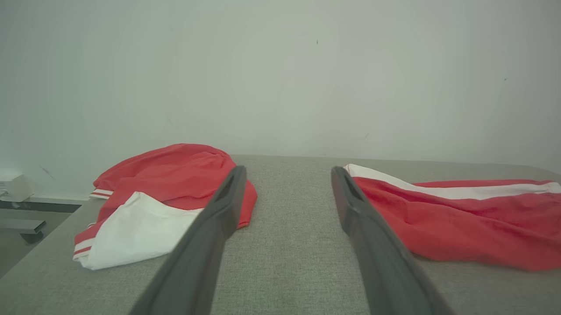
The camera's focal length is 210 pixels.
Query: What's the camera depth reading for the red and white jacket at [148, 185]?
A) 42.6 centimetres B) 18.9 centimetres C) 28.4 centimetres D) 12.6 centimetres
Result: C
